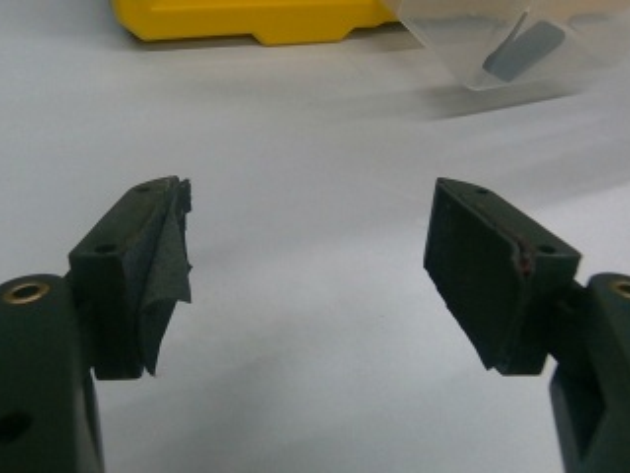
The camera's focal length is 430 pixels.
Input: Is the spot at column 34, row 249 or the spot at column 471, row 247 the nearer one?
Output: spot at column 471, row 247
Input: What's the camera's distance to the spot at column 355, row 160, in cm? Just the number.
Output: 20
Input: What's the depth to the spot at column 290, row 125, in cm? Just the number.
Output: 21
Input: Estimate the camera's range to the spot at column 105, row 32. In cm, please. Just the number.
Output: 23
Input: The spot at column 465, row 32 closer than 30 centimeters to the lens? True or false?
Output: True
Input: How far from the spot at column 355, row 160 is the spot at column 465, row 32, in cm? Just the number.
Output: 8
